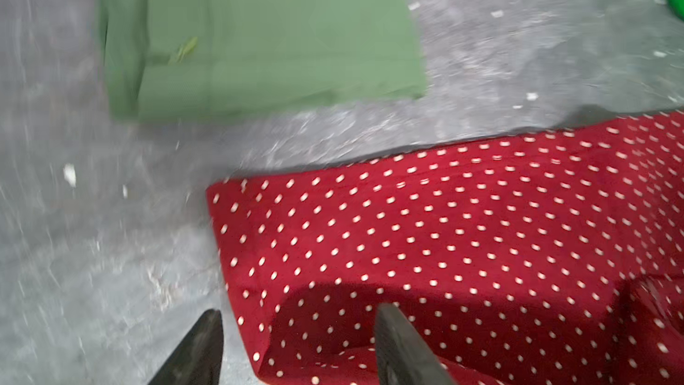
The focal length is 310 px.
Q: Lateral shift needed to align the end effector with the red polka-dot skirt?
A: Right: 16.8 centimeters.
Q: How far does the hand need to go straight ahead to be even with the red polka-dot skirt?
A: 9.6 centimeters.
